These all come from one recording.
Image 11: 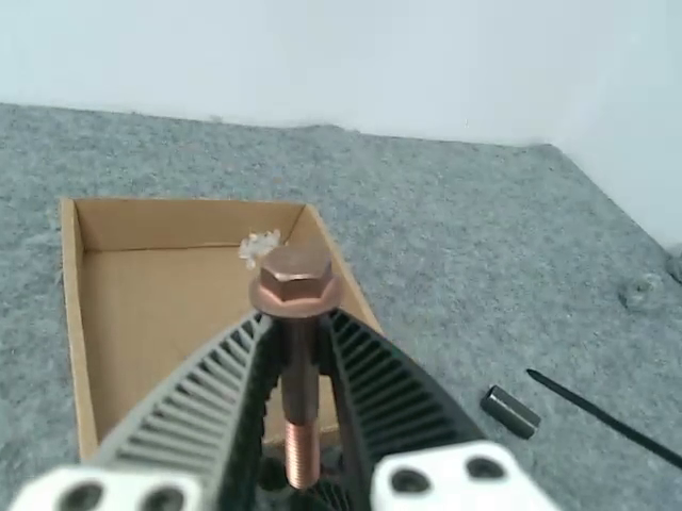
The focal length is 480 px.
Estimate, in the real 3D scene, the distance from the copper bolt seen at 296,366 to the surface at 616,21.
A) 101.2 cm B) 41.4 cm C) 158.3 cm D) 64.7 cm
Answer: D
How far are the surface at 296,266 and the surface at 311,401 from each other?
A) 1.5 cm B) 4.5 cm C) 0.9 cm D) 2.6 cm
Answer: B
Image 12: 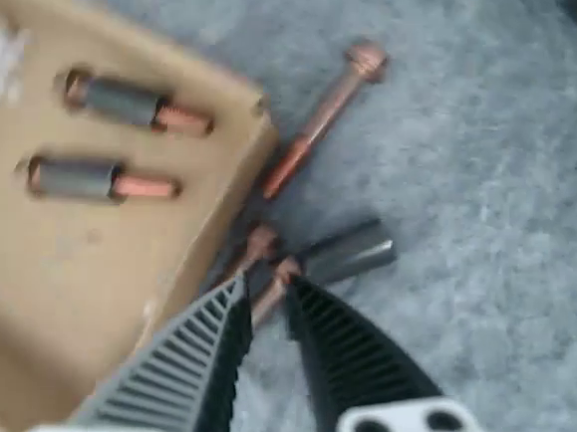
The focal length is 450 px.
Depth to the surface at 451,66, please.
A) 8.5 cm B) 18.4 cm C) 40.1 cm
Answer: B
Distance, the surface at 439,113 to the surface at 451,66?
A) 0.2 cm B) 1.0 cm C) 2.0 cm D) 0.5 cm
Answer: C
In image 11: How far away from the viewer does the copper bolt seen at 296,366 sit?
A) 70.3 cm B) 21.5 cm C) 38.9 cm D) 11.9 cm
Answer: D
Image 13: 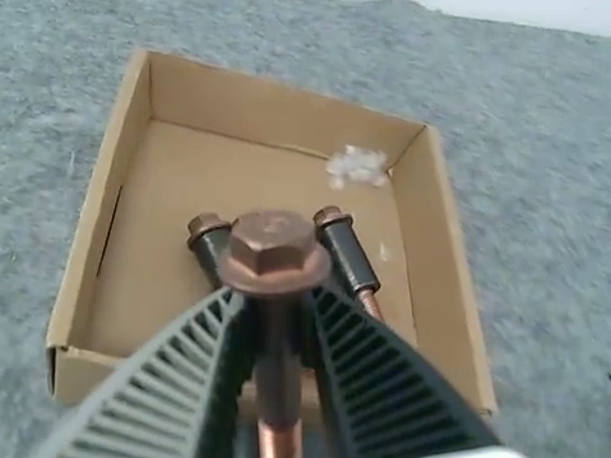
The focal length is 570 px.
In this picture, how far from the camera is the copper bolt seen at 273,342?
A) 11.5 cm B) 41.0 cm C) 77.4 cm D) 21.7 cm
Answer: A
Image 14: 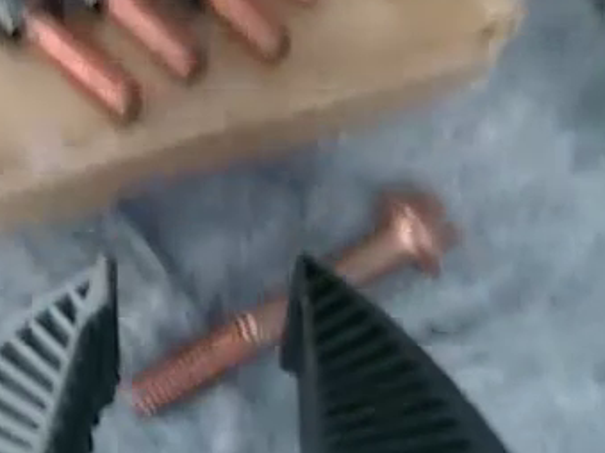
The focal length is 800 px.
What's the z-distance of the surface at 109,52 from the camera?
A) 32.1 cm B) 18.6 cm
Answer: B
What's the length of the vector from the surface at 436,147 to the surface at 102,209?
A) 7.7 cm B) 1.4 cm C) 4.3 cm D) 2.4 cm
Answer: A
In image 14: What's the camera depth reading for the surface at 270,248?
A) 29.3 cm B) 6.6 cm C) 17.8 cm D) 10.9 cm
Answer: C
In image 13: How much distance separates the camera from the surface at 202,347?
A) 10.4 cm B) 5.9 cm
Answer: A
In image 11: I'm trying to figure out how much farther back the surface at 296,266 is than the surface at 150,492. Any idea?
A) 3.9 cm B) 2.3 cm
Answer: A
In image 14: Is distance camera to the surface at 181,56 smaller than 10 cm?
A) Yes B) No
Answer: B
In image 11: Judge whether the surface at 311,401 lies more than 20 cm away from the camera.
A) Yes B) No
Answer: B
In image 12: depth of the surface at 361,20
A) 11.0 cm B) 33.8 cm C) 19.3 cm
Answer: C
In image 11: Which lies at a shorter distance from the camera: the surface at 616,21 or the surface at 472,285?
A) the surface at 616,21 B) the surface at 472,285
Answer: B
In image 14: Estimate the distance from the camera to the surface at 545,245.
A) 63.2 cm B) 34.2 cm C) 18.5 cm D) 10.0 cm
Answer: C
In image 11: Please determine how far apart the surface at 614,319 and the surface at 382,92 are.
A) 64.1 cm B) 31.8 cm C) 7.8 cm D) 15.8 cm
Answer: B
